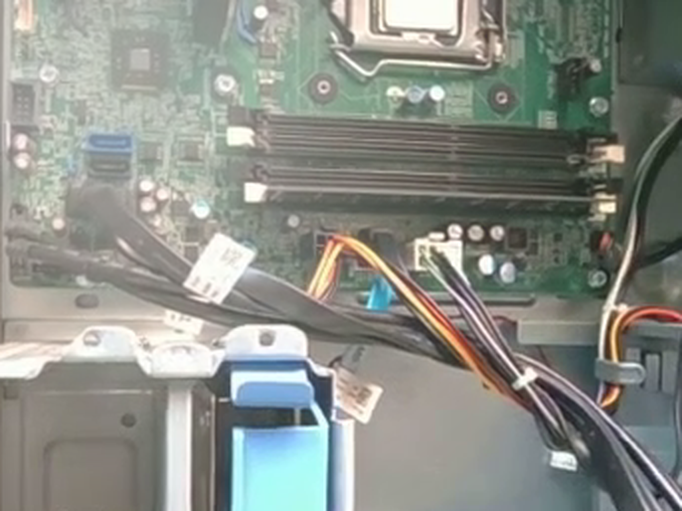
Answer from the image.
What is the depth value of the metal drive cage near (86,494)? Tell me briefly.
Around 11.7 in.

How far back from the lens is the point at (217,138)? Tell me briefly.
Roughly 12.0 in from the viewpoint.

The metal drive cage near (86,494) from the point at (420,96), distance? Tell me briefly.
8.1 in or so.

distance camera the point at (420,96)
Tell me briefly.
Depth: 12.5 in.

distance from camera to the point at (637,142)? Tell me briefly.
Maybe 14.1 in.

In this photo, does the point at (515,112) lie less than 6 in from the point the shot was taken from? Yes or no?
No.

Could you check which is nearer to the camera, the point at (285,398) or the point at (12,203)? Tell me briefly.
Looks like the point at (285,398).

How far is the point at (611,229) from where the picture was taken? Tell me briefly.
Somewhere near 13.6 in.

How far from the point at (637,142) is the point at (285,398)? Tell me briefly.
Somewhere around 10.0 in.

